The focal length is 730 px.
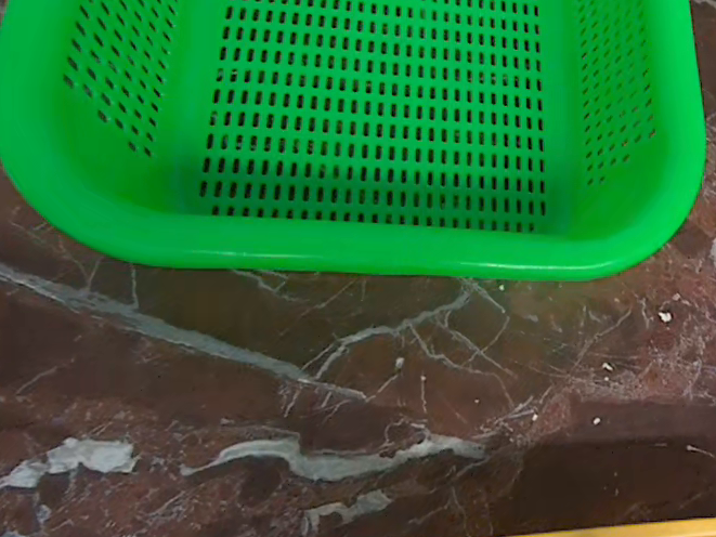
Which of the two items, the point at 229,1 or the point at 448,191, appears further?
the point at 229,1

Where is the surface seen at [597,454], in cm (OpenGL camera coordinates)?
(11.4, -8.3, -33.5)

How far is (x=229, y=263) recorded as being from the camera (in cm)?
27.0

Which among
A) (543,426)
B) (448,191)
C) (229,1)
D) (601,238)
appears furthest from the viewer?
(229,1)

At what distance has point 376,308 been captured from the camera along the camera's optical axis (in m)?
0.36

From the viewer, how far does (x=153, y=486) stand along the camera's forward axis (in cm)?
33.8

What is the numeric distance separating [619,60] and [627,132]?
0.04 m

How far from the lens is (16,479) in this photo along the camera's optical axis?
34.1 centimetres

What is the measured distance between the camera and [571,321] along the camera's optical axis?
0.35 meters

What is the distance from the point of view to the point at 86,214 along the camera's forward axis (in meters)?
0.27

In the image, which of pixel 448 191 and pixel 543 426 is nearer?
pixel 543 426

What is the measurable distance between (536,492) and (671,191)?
0.471 ft

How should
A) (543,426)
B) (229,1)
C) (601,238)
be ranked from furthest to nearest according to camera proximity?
1. (229,1)
2. (543,426)
3. (601,238)

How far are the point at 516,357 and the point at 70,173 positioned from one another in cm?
19.6

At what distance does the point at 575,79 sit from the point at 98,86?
22.5cm

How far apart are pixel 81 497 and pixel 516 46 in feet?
0.94

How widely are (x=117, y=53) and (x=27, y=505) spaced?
0.17m

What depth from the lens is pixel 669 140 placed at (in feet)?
0.92

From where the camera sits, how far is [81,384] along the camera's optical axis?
352 mm

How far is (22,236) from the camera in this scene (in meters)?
0.37

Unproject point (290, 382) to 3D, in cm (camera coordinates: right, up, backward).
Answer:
(-2.4, -4.6, -34.9)

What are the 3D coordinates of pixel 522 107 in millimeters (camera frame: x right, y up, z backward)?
(91, 82, -385)

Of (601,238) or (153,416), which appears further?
(153,416)
